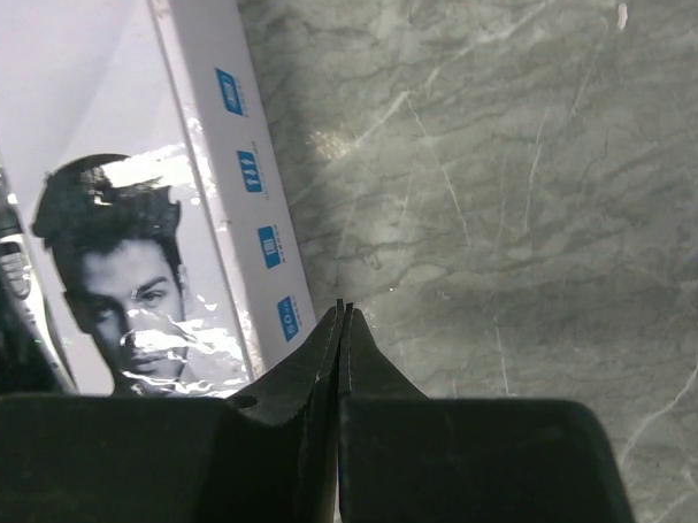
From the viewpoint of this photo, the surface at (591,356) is 187 millimeters away.
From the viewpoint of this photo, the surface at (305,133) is 198 millimeters away.
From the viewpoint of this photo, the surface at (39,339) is 184 millimeters away.
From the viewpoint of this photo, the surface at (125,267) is 159 millimeters away.
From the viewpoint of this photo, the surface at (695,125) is 164 millimeters away.
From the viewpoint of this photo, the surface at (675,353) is 179 millimeters away.
